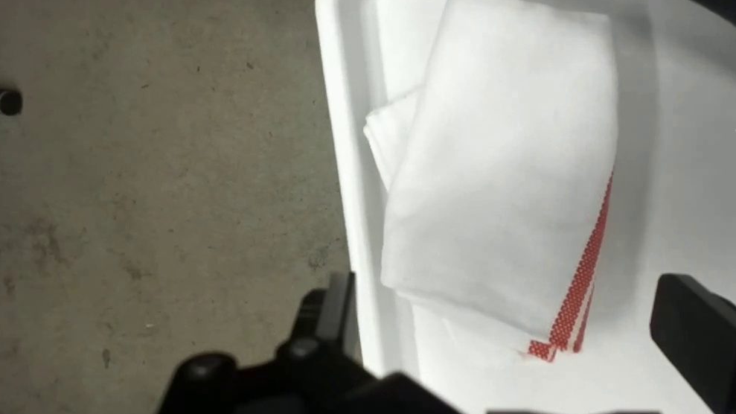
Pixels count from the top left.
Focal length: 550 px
Operator: Which sits closer to the camera, the spot at (212, 345) or the towel at pixel (506, 161), in this frame?
Robot: towel at pixel (506, 161)
Operator: Could you tell me how far apart the spot at (167, 68) and the towel at pixel (506, 161) really are in m?
Robot: 1.17
Operator: Find the distance between the spot at (167, 68) and the camera. Measure in m.
Robot: 1.25
Operator: Check: the spot at (78, 174) nearer than 2.7 metres to camera? Answer yes or no.
Robot: Yes.
